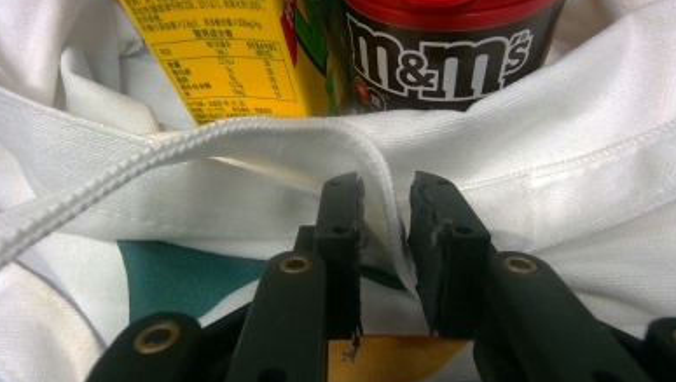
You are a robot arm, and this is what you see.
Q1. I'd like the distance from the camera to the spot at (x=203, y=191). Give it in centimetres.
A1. 10.8 centimetres

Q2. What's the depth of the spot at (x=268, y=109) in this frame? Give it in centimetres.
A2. 11.5 centimetres

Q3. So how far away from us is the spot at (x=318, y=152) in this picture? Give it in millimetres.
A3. 89 millimetres

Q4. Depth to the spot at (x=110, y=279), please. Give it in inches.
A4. 4.8 inches

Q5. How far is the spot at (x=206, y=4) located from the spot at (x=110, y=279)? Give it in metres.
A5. 0.089 metres

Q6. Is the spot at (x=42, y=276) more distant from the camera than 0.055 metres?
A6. Yes

